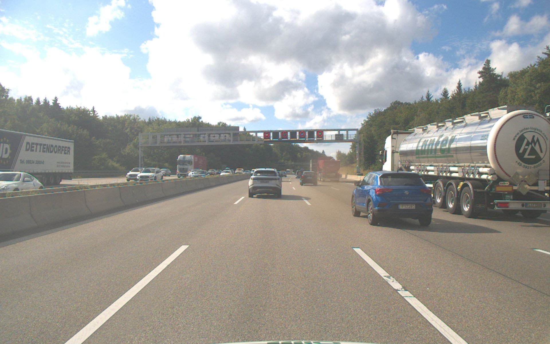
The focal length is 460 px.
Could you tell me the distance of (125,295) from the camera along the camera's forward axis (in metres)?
5.70

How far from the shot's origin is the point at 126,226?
12.6 meters

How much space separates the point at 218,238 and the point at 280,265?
10.3 feet

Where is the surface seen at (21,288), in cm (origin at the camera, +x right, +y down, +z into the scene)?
(-335, 148, 600)

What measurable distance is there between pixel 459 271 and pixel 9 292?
6425mm

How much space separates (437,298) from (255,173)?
19655 millimetres

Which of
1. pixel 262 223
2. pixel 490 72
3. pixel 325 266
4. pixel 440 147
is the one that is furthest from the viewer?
pixel 490 72

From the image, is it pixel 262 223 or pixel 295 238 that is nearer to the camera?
pixel 295 238

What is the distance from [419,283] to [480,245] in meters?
4.23

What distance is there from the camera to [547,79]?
182 ft

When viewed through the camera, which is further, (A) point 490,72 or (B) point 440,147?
(A) point 490,72

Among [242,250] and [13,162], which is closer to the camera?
[242,250]

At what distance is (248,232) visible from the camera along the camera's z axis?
11.5m

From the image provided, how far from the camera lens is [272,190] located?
24491 millimetres

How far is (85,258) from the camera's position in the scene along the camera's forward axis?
8.08 metres

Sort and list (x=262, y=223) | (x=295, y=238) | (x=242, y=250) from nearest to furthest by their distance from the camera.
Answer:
(x=242, y=250) → (x=295, y=238) → (x=262, y=223)

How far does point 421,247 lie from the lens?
9.47 metres

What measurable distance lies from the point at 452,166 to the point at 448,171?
49 centimetres

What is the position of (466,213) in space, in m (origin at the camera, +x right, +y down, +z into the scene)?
(6.66, 1.51, 16.50)

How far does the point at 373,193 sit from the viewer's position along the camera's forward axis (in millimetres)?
13605

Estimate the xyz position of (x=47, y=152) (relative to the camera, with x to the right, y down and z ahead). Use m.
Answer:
(-19.62, -1.32, 39.14)

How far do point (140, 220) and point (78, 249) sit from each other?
5.06 metres

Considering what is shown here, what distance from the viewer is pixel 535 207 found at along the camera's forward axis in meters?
13.4
